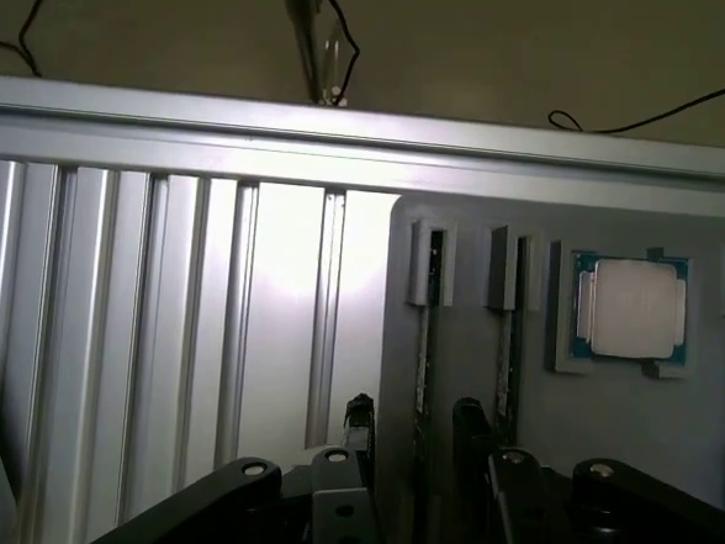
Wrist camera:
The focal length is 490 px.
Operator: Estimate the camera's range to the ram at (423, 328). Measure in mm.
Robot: 205
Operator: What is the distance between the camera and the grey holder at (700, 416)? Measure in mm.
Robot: 217
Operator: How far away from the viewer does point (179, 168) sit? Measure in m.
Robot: 0.218
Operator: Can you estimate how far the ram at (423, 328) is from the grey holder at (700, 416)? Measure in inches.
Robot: 5.4
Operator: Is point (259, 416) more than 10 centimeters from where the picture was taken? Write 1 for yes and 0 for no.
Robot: 1
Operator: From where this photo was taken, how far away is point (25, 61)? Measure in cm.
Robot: 105.9
